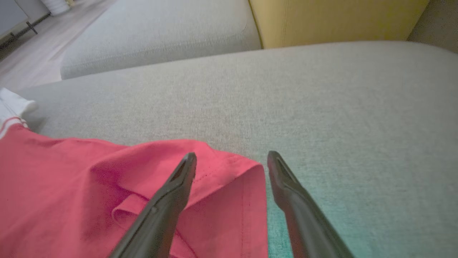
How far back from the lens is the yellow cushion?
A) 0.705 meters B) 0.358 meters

B

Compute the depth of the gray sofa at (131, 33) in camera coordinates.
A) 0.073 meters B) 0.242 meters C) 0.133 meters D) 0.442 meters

D

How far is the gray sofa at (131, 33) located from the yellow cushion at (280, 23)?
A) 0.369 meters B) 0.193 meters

A

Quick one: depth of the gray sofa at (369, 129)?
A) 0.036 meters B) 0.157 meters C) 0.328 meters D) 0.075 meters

B

